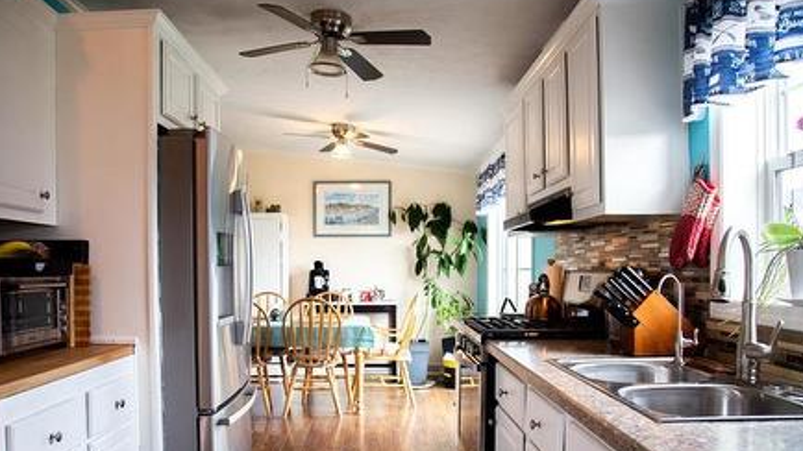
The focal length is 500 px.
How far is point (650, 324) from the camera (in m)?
1.724
